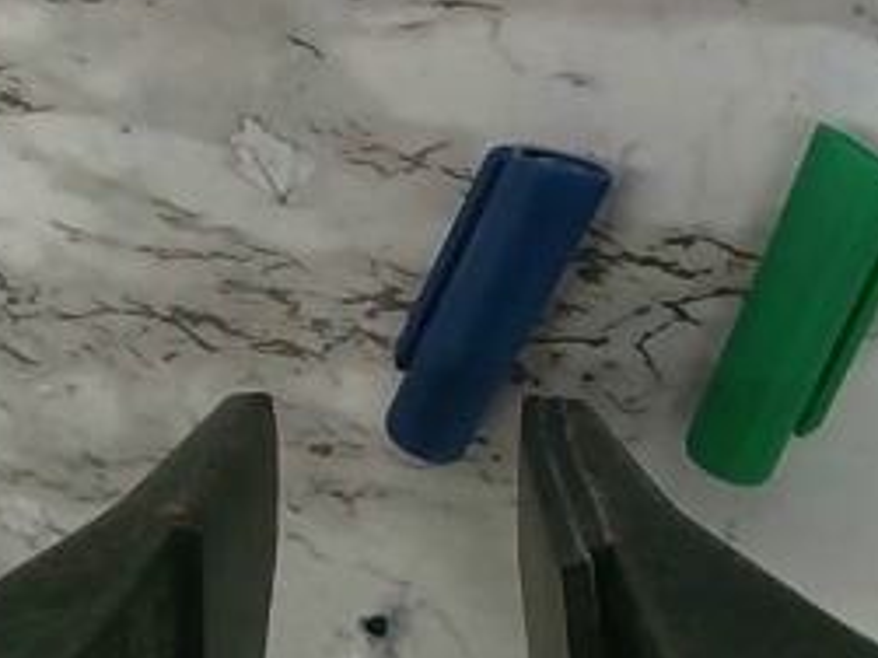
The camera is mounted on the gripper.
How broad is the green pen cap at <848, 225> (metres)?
About 0.014 m.

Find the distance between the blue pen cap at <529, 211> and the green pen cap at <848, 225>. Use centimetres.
About 3.5 cm apart.

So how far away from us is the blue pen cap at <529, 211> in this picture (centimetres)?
15.6 cm.

